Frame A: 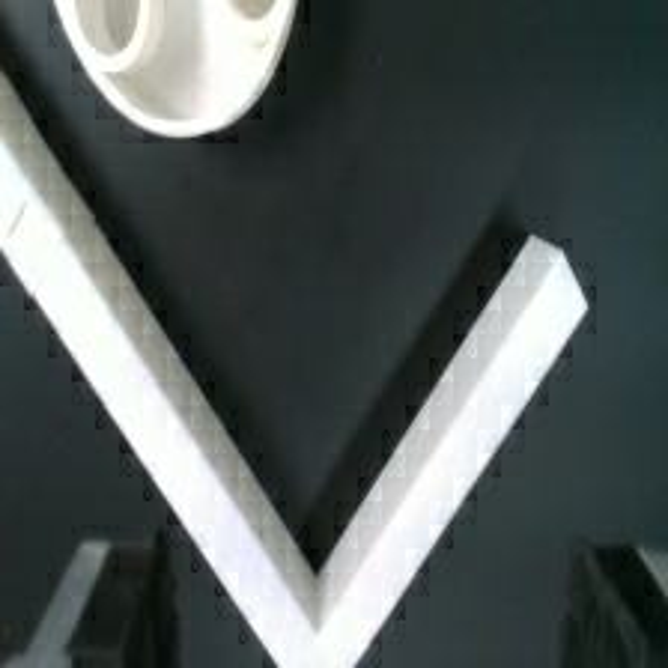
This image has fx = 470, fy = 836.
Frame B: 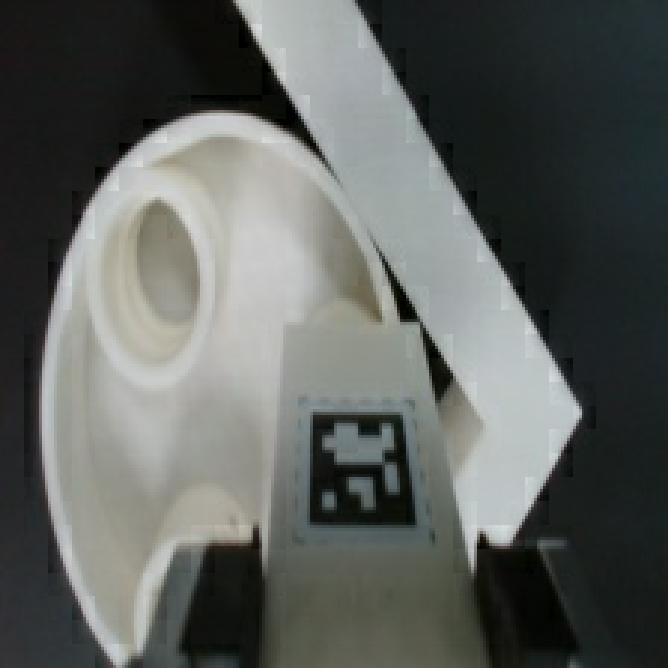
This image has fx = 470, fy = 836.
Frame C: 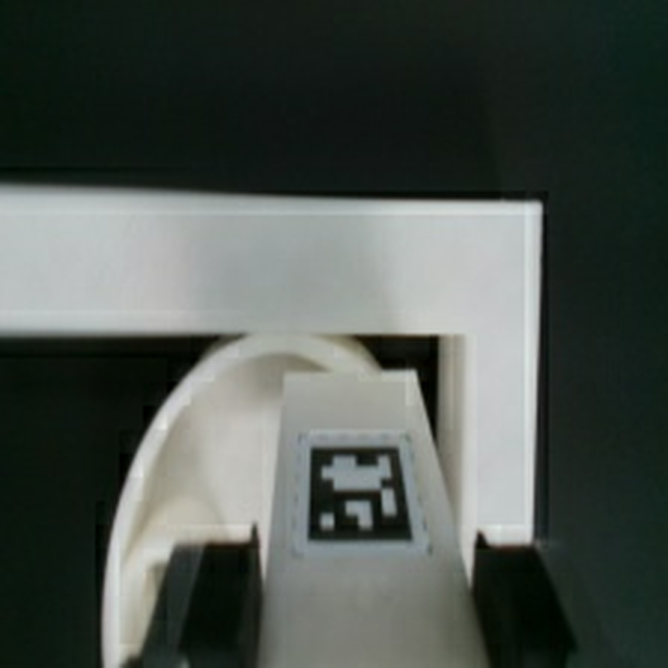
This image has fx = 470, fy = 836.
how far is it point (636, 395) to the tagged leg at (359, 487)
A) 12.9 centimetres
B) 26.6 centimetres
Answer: A) 12.9 centimetres
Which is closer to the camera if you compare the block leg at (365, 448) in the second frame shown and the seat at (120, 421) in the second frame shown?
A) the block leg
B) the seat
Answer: A) the block leg
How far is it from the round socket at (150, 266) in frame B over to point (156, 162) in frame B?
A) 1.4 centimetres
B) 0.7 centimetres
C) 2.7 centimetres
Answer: C) 2.7 centimetres
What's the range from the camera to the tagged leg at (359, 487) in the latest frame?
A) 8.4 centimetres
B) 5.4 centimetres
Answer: A) 8.4 centimetres
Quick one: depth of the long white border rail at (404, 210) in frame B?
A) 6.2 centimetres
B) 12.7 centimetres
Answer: B) 12.7 centimetres
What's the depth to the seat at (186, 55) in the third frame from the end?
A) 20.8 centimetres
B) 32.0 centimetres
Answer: A) 20.8 centimetres
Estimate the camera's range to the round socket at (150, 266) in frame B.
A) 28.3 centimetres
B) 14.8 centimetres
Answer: B) 14.8 centimetres
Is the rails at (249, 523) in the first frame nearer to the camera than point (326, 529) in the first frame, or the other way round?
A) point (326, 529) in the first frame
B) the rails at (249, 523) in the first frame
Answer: B) the rails at (249, 523) in the first frame
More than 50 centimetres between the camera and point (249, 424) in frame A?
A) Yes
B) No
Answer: B) No
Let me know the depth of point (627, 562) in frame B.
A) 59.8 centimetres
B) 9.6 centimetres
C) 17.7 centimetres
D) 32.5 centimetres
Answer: C) 17.7 centimetres
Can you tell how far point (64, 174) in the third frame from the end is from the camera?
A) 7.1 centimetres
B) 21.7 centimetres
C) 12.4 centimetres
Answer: B) 21.7 centimetres
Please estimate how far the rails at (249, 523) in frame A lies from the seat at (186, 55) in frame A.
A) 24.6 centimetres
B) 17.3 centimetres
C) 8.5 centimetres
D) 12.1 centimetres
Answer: D) 12.1 centimetres
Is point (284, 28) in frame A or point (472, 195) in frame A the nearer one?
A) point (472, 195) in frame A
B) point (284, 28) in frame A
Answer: B) point (284, 28) in frame A
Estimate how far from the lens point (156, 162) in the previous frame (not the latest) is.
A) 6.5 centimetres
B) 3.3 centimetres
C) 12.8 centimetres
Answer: C) 12.8 centimetres
